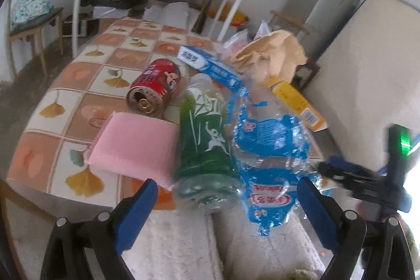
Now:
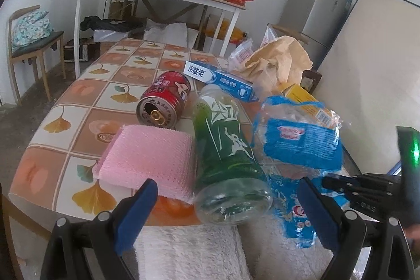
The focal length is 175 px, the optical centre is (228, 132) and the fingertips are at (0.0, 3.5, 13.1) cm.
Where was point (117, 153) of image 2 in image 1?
[107, 141]
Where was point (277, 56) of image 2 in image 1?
[270, 50]
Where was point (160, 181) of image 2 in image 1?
[145, 169]
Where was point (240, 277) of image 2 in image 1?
[209, 261]
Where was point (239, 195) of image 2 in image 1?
[211, 188]
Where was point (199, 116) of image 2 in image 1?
[183, 108]
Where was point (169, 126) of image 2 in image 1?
[156, 115]
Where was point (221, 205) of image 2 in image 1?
[196, 196]
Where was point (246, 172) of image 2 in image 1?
[219, 168]
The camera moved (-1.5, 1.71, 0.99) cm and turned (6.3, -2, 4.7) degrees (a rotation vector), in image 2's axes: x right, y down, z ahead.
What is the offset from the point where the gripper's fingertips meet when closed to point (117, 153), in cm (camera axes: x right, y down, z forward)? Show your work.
In image 1: (107, 141)
Lens distortion: large, but it mostly cancels out here
With the camera's turn undone = (107, 141) rotated by (-6.3, 2, -4.7) degrees = (116, 170)
Disparity in y = 170 - 153 = 17 px
Pixels from centre = 170 - 132 = 38 px
Depth = (focal length * move down - pixels from centre * move ahead) / disparity = (175 * 1.71 - 38 * 0.99) / 17 = (299.25 - 37.62) / 17 = 261.63 / 17 = 15.4 cm
Right of the camera ~ -11.4 cm
Down from the camera ~ 2.2 cm
From the fingertips = (right, down, depth) - fingertips = (-11.4, 2.2, 15.4) - (0.0, 3.5, 13.1) = (-11.4, -1.3, 2.3) cm
Between the fingers? no
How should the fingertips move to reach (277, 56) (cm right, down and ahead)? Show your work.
In image 1: (270, 50)
Lens distortion: too large to triangulate
Depth by eye ~ 29.3 cm
Right of the camera ~ 9.2 cm
Down from the camera ~ -14.0 cm
From the fingertips = (right, down, depth) - fingertips = (9.2, -14.0, 29.3) - (0.0, 3.5, 13.1) = (9.2, -17.5, 16.2) cm
Between the fingers? no
